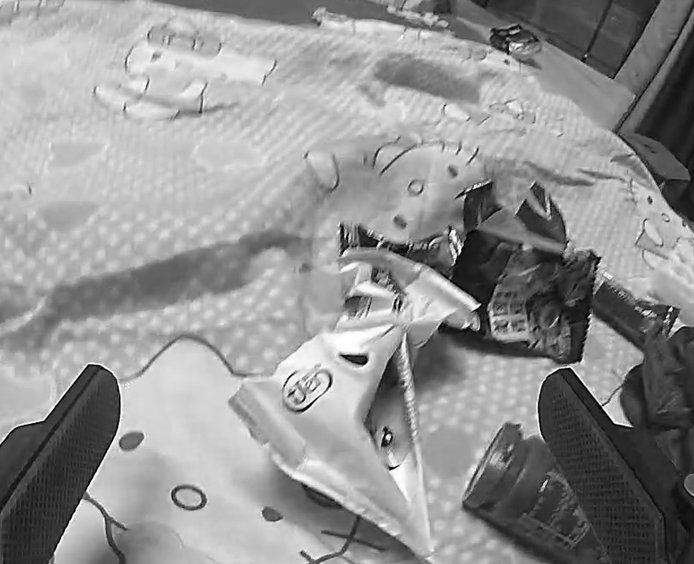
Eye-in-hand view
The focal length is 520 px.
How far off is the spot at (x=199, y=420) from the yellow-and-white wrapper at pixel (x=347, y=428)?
Around 0.049 meters, point to point.

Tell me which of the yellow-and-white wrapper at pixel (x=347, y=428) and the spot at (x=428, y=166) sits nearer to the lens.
That's the yellow-and-white wrapper at pixel (x=347, y=428).

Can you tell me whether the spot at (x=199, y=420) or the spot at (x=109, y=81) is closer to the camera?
The spot at (x=199, y=420) is nearer.

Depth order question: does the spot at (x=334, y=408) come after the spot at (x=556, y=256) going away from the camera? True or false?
False

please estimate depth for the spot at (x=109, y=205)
Its depth is about 0.174 meters.

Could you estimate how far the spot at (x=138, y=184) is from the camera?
About 0.209 meters.

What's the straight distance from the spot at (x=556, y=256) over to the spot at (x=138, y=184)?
About 0.181 meters apart.

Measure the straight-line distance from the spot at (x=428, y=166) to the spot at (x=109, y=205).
About 0.155 meters.

